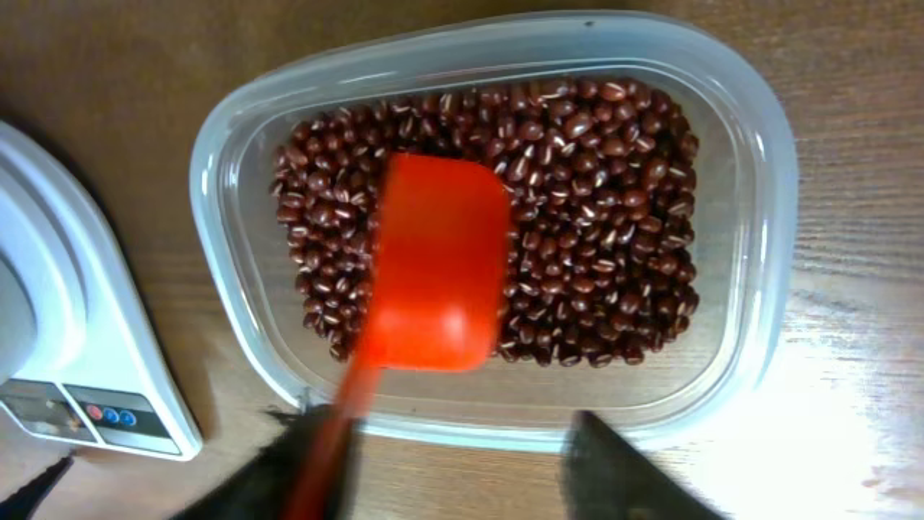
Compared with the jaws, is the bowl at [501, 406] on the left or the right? right
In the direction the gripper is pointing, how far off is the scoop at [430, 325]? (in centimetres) about 3.1 cm
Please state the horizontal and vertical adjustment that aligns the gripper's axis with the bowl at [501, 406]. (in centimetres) right by 1.4 cm / down by 3.6 cm
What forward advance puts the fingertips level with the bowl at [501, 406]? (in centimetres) about 4.7 cm
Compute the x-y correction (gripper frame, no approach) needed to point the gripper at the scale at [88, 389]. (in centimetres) left by 22.7 cm / down by 11.9 cm
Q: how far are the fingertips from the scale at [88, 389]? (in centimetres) about 29.8 cm
